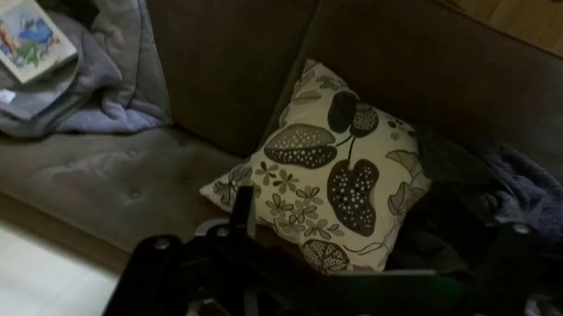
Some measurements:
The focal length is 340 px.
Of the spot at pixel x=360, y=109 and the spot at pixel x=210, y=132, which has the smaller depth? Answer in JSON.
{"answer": "spot at pixel x=360, y=109"}

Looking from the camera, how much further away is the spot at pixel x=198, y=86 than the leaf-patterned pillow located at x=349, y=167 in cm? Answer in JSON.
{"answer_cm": 21.5}

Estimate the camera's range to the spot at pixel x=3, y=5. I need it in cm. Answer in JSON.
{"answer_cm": 68.3}

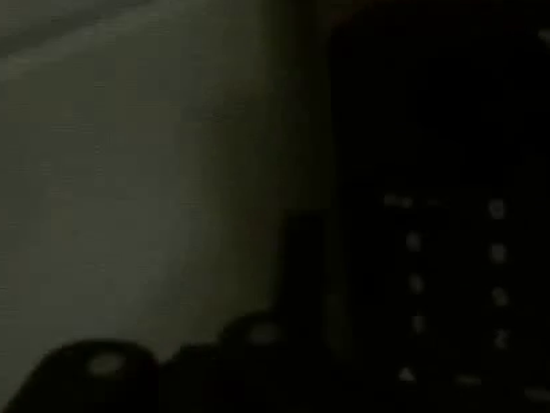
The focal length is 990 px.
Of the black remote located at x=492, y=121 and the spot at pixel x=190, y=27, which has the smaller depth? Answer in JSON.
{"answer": "black remote located at x=492, y=121"}

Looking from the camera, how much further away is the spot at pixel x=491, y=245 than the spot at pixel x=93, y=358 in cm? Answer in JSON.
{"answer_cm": 3.2}

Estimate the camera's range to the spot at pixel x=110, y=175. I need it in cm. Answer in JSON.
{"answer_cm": 16.6}

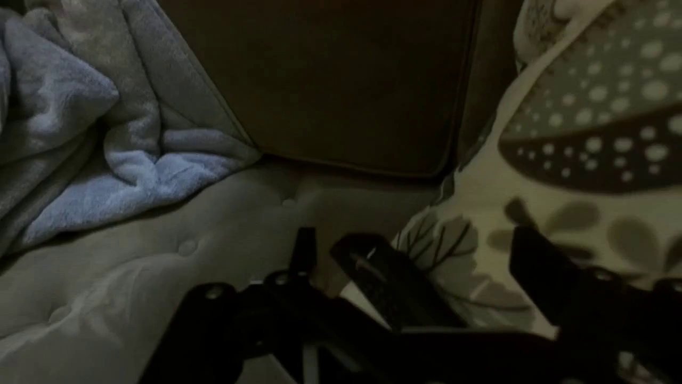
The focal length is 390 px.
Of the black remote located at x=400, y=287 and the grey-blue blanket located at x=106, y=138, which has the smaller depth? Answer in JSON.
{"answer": "black remote"}

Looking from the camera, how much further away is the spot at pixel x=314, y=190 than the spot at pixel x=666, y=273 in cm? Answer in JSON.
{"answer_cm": 31.6}

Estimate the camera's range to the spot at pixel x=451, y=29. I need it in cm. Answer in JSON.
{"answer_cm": 35.5}

